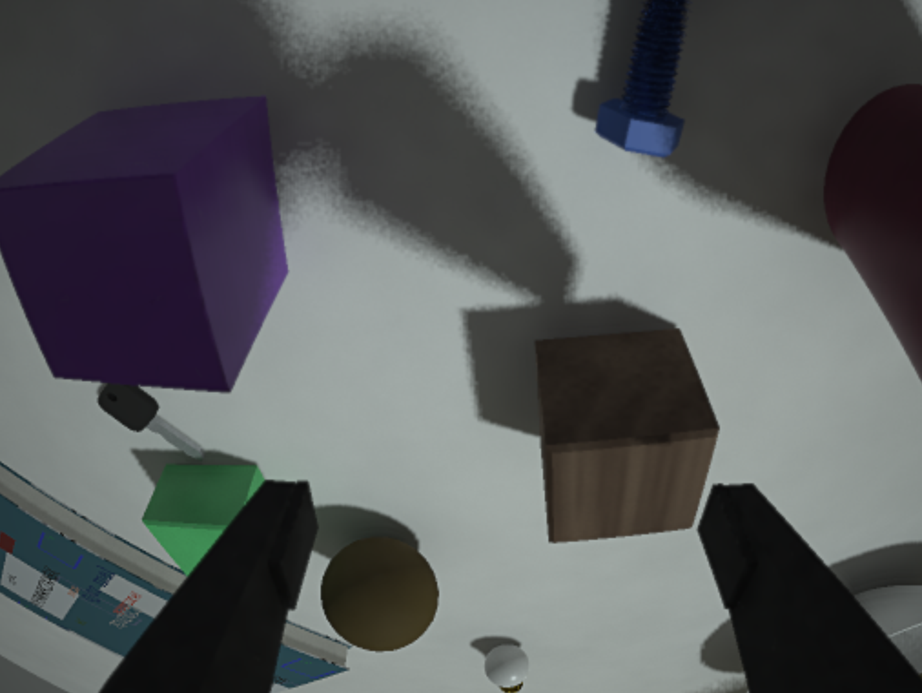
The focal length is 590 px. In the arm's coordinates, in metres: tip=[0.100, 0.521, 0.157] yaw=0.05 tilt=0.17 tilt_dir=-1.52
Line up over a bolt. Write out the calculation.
Bolt: pixel (658, 37)
Where the gripper would land: (505, 326)
Offset right in the image: about 0.026 m
Offset up in the image: about 0.075 m
Image right, in the arm's axes = (cos(yaw), sin(yaw)) = (cos(0.05), sin(0.05)) = (0.999, 0.050)
Image up, in the arm's axes = (-sin(yaw), cos(yaw)) = (-0.050, 0.999)
Move = offset right * image right + offset up * image up = 0.026 * (0.999, 0.050) + 0.075 * (-0.050, 0.999) = (0.022, 0.076) m
New position = tip + move = (0.100, 0.521) + (0.022, 0.076) = (0.122, 0.597) m
Length of the move = sqrt(0.022^2 + 0.076^2) = 0.079 m
Already lined up (within 0.02 m)? 0.079 >= 0.02, so no
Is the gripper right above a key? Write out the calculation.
Key: pixel (143, 414)
Where the gripper would land: (505, 326)
Offset right in the image: about -0.115 m
Offset up in the image: about -0.036 m
Image right, in the arm's axes = (cos(yaw), sin(yaw)) = (cos(0.05), sin(0.05)) = (0.999, 0.050)
Image up, in the arm's axes = (-sin(yaw), cos(yaw)) = (-0.050, 0.999)
Move = offset right * image right + offset up * image up = -0.115 * (0.999, 0.050) + (-0.036) * (-0.050, 0.999) = (-0.113, -0.042) m
New position = tip + move = (0.100, 0.521) + (-0.113, -0.042) = (-0.013, 0.479) m
Length of the move = sqrt((-0.113)^2 + (-0.042)^2) = 0.121 m
Lined up (within 0.02 m)? 0.121 >= 0.02, so no
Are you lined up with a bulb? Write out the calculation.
Bulb: pixel (507, 668)
Where the gripper would land: (505, 326)
Offset right in the image: about 0.011 m
Offset up in the image: about -0.194 m
Image right, in the arm's axes = (cos(yaw), sin(yaw)) = (cos(0.05), sin(0.05)) = (0.999, 0.050)
Image up, in the arm's axes = (-sin(yaw), cos(yaw)) = (-0.050, 0.999)
Move = offset right * image right + offset up * image up = 0.011 * (0.999, 0.050) + (-0.194) * (-0.050, 0.999) = (0.021, -0.193) m
New position = tip + move = (0.100, 0.521) + (0.021, -0.193) = (0.121, 0.328) m
Length of the move = sqrt(0.021^2 + (-0.193)^2) = 0.194 m
Lined up (within 0.02 m)? 0.194 >= 0.02, so no
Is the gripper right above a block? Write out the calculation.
Block: pixel (622, 434)
Where the gripper would land: (505, 326)
Offset right in the image: about 0.024 m
Offset up in the image: about -0.001 m
Image right, in the arm's axes = (cos(yaw), sin(yaw)) = (cos(0.05), sin(0.05)) = (0.999, 0.050)
Image up, in the arm's axes = (-sin(yaw), cos(yaw)) = (-0.050, 0.999)
Move = offset right * image right + offset up * image up = 0.024 * (0.999, 0.050) + (-0.001) * (-0.050, 0.999) = (0.024, 0.000) m
New position = tip + move = (0.100, 0.521) + (0.024, 0.000) = (0.124, 0.521) m
Length of the move = sqrt(0.024^2 + 0.000^2) = 0.024 m
Lined up (within 0.02 m)? 0.024 >= 0.02, so no
